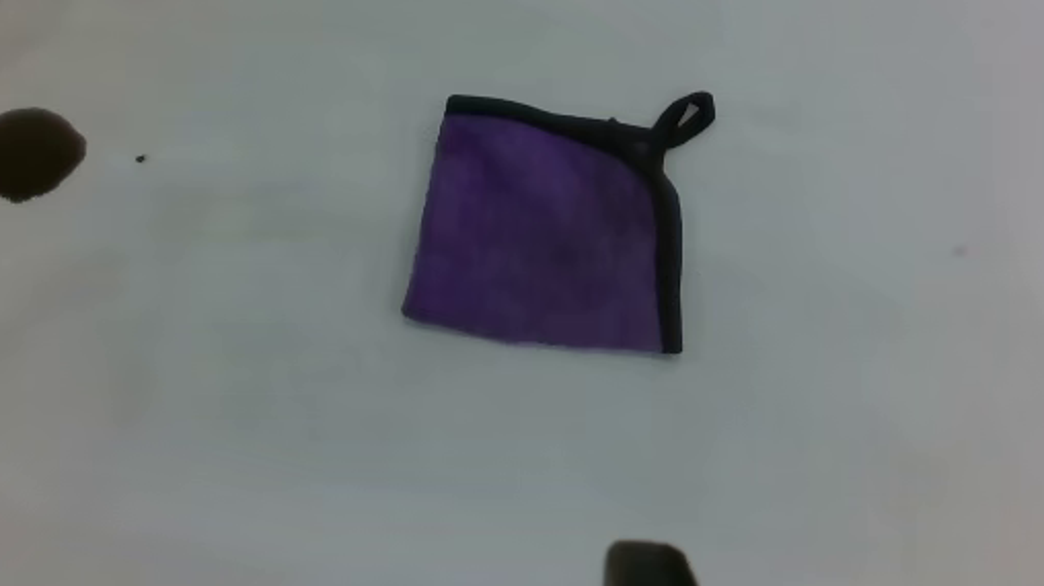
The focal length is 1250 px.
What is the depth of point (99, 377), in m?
0.518
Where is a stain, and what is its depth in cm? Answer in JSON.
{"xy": [15, 153], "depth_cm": 57.3}
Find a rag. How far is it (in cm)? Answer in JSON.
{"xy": [545, 223], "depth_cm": 55.0}
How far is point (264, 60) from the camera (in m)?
0.603
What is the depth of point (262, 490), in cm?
49.4
